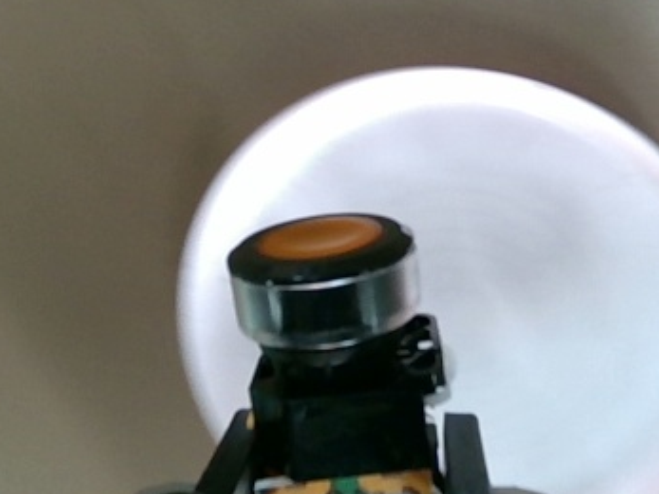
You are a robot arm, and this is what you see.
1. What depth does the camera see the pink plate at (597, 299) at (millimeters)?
228 mm.
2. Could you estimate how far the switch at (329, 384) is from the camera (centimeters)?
13.4 cm.
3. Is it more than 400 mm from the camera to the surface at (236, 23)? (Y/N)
N.
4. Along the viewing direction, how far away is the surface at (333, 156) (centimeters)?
24.2 cm.
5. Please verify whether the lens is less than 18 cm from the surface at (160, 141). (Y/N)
N.
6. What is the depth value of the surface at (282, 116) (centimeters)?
23.8 cm.
